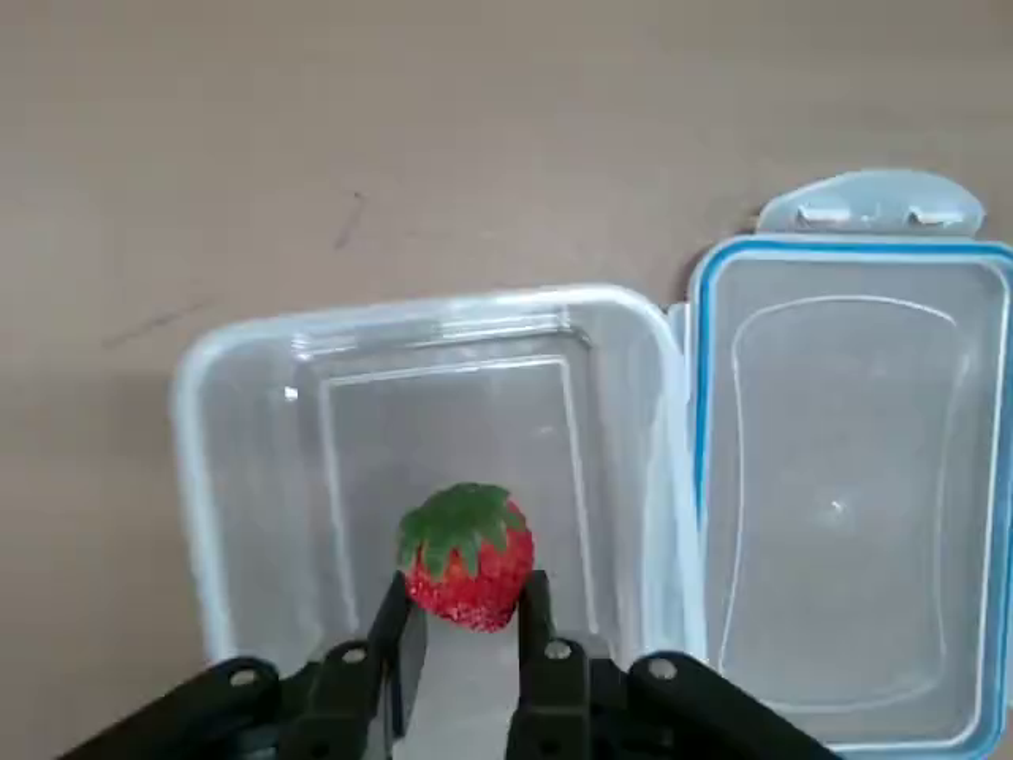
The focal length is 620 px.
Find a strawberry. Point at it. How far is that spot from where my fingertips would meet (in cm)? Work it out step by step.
Where the fingertips would meet: pixel (474, 597), depth ≈ 15.6 cm
Strawberry: pixel (466, 545), depth ≈ 13.5 cm
Forward = object depth - fingertip depth = 13.5 - 15.6 = -2.1 cm
Right of the fingertips ≈ -0.1 cm
Down from the fingertips ≈ -1.9 cm
Distance = sqrt(forward^2 + right^2 + down^2) = sqrt((-2.1)^2 + (-0.1)^2 + (-1.9)^2) = 2.8 cm
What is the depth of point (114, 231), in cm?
20.7
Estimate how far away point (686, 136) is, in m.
0.215
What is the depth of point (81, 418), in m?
0.212
